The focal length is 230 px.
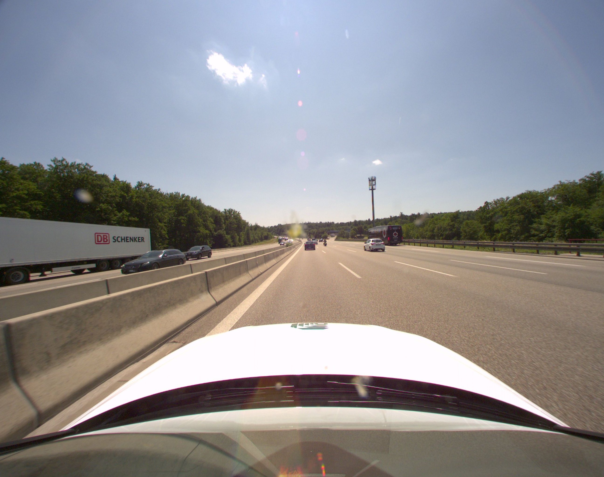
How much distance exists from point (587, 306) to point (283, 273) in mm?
9766

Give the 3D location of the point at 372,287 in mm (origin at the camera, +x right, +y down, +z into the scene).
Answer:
(2179, 1640, 7410)

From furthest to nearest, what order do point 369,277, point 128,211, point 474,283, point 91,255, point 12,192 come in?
1. point 128,211
2. point 12,192
3. point 91,255
4. point 369,277
5. point 474,283

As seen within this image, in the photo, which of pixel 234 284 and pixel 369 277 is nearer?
pixel 234 284

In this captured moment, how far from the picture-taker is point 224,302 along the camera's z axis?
574cm

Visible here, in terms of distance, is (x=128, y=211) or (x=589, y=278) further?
(x=128, y=211)

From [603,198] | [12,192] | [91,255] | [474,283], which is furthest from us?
[603,198]

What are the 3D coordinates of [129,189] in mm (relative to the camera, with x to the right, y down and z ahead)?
(-48258, -12952, 61597)

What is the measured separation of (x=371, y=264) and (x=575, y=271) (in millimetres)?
8873

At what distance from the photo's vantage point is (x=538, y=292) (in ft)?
20.8

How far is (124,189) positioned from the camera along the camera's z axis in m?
61.1

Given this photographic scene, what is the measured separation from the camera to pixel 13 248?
13.5 meters

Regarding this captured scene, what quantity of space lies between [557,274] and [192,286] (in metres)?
13.4

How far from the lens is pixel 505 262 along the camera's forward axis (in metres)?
13.7

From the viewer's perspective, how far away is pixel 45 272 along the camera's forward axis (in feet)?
49.4

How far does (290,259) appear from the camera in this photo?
20.5m

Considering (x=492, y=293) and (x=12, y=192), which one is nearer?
(x=492, y=293)

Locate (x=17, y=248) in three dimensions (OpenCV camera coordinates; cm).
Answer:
(-1744, 70, 1365)

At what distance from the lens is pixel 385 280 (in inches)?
343

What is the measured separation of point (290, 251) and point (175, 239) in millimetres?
61961

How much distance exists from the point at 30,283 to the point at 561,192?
126 metres

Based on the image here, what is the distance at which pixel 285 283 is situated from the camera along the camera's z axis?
342 inches

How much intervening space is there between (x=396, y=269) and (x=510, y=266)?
596 cm
